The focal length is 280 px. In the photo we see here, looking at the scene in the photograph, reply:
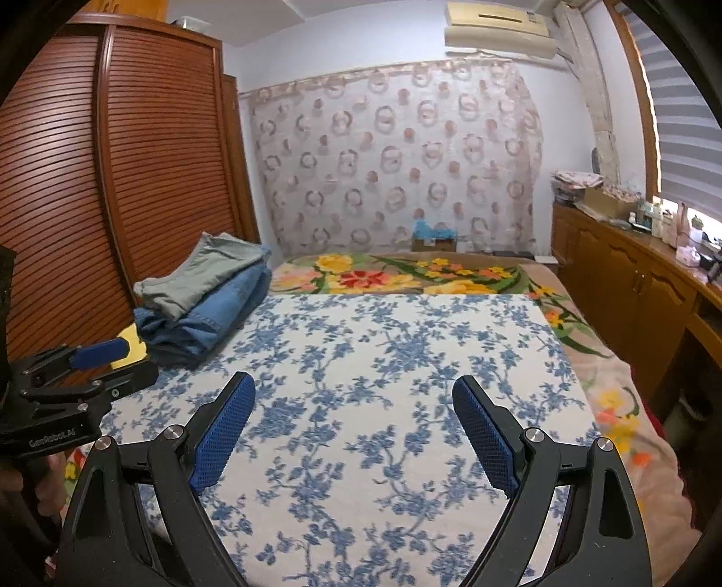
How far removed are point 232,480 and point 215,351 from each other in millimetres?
241

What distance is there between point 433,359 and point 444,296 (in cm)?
17.0

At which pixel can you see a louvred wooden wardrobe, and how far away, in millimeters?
(134, 179), 691 millimeters

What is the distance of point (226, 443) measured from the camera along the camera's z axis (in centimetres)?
8.3

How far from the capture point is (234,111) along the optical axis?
170.6 cm

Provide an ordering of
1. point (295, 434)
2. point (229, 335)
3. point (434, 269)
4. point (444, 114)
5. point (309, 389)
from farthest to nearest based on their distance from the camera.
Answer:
point (444, 114) → point (434, 269) → point (229, 335) → point (309, 389) → point (295, 434)

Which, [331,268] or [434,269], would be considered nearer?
[434,269]

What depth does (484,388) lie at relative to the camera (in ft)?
0.917

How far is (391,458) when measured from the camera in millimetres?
224

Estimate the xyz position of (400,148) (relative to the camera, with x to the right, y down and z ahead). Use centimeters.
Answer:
(34.0, -111.3, 182.2)

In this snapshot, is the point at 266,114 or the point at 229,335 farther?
the point at 266,114

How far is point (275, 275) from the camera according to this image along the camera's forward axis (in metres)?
1.394

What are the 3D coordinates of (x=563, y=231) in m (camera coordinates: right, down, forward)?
(1.540, -0.496, 1.570)

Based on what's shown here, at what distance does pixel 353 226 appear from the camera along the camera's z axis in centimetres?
218.6

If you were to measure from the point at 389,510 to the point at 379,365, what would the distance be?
18.9 cm

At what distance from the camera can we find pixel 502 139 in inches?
61.15

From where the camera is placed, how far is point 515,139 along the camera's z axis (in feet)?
4.994

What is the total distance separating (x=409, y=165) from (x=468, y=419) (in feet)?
6.837
